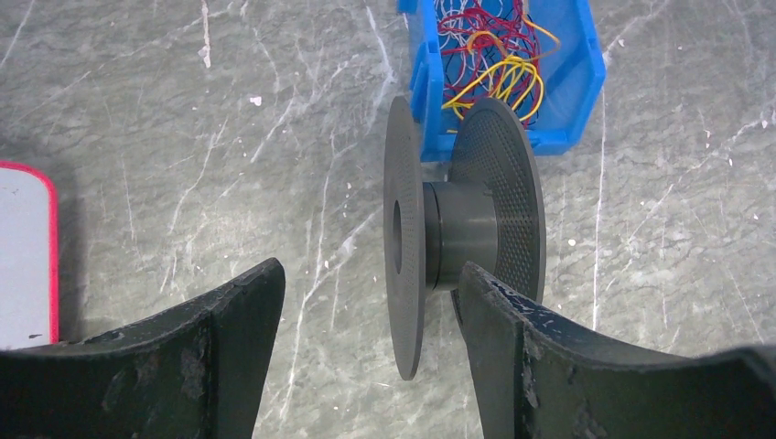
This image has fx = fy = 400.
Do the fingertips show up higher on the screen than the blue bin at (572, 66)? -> no
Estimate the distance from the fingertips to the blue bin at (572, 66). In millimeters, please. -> 318
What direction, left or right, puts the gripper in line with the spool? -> right
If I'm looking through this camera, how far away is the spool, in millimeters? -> 266
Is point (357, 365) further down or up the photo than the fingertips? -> down
